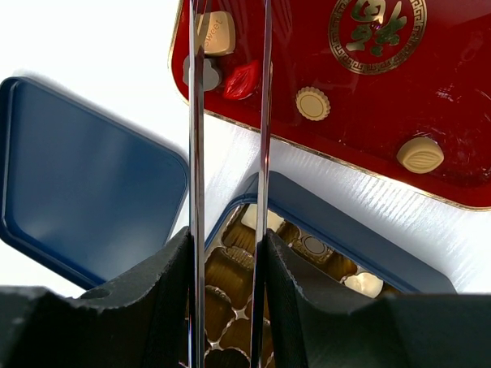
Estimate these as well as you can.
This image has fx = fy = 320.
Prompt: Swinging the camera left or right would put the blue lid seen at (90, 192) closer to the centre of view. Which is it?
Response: Left

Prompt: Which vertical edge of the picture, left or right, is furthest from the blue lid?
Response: Right

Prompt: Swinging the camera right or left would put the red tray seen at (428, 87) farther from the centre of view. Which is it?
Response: Left

